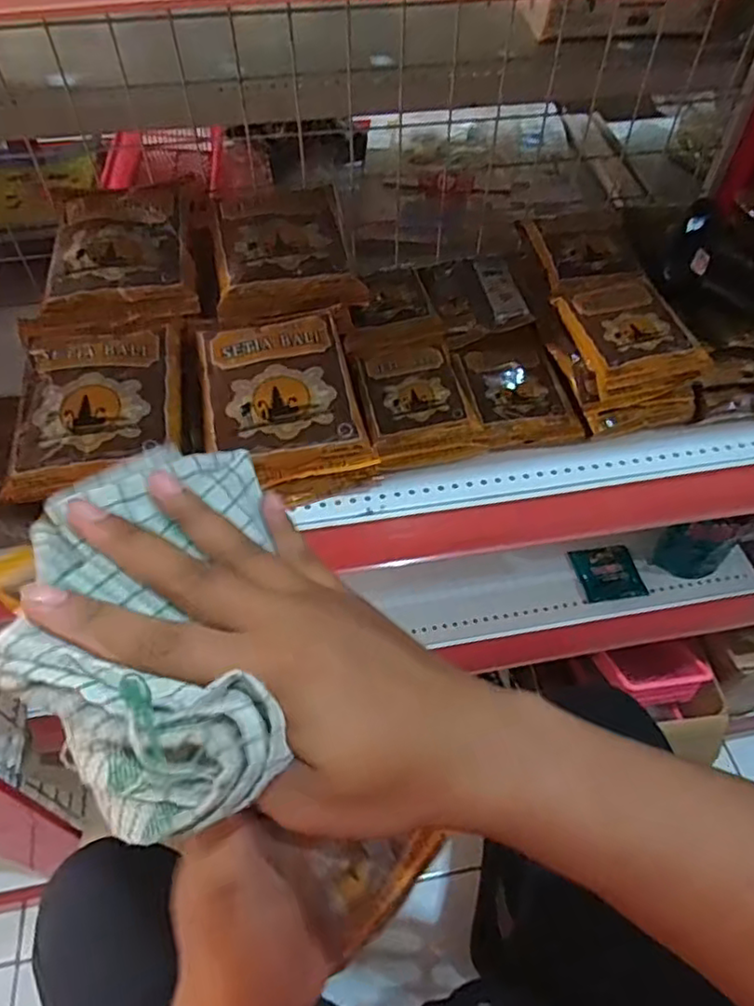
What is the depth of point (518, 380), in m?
0.581
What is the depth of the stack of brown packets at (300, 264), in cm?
60.8
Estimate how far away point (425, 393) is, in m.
0.557
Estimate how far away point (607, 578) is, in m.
0.797
